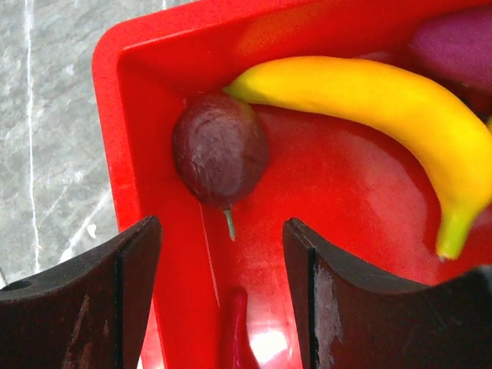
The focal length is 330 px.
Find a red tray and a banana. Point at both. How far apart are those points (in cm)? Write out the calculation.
Red tray: at (346, 181), depth ~ 20.8 cm
Banana: at (364, 91), depth ~ 17.2 cm
Difference in the image plane ~ 4.6 cm
Depth difference = 20.8 - 17.2 = 3.6 cm
Total distance = sqrt(difference in the image plane**2 + depth difference**2) = sqrt(4.6**2 + 3.6**2) = 5.8 cm
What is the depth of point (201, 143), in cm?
17.0
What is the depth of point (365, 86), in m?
0.171
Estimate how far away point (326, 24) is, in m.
0.161
